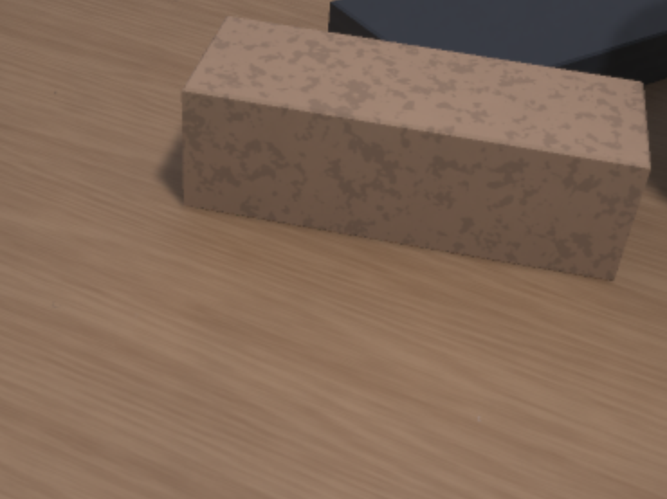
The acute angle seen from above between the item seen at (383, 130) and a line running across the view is 11 deg.
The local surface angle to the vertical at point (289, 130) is 0 deg.
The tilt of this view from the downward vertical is 51 deg.
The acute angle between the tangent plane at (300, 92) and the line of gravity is 90 deg.
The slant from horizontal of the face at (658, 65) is 90 deg.
